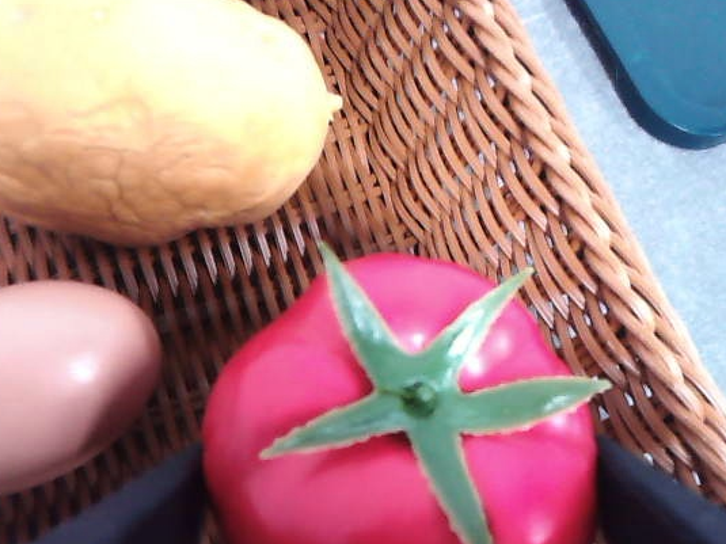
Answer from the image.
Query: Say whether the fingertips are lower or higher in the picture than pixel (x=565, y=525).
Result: higher
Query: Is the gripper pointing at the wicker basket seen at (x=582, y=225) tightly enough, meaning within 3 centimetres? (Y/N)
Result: N
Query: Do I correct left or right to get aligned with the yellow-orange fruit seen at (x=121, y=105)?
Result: left
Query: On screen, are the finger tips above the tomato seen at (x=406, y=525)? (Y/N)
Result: Y
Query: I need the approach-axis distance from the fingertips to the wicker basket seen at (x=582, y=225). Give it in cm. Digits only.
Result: 3.2
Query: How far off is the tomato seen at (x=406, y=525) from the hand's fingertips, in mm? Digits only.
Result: 33
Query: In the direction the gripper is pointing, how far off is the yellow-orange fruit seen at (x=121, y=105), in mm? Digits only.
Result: 33
